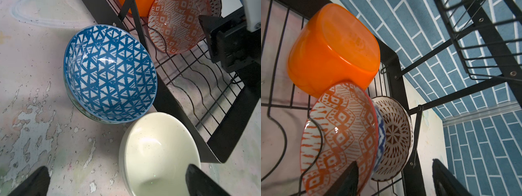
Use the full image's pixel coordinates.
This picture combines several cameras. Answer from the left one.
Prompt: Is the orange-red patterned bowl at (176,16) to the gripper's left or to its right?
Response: right

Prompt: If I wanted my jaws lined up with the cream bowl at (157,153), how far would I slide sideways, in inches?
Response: 2.7 inches right

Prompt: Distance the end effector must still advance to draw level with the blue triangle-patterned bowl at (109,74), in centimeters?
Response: 14.1 centimeters

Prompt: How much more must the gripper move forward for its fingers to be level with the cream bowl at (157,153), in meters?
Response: 0.096 meters

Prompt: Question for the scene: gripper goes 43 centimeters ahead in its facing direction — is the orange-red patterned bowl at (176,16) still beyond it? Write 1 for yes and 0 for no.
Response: 0

